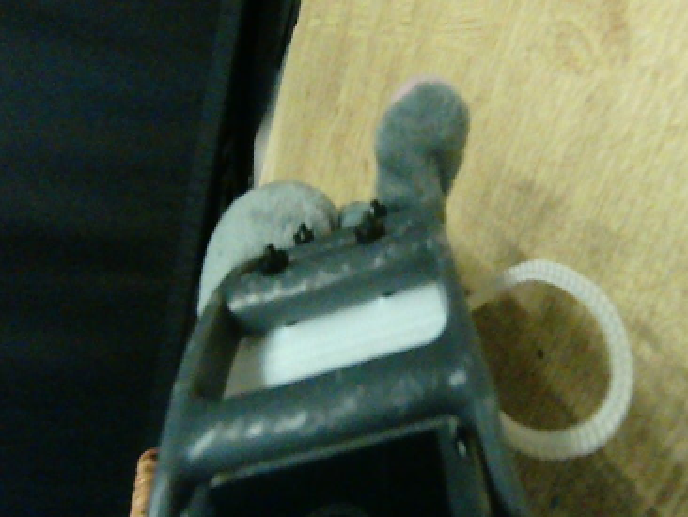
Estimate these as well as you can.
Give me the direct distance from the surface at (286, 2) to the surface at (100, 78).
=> About 0.165 metres.
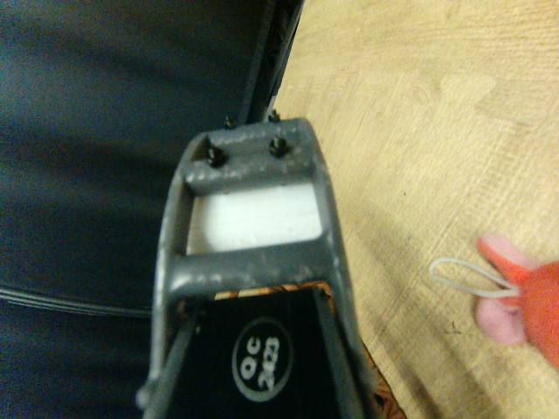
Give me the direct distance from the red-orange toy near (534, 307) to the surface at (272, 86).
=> About 0.500 metres.
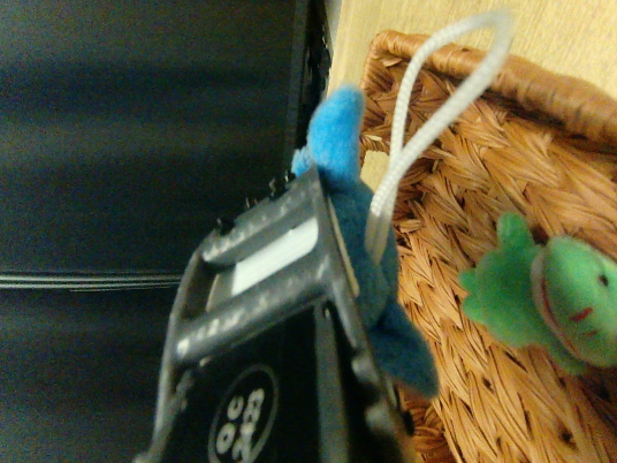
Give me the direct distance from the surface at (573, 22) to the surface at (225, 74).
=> About 0.420 metres.
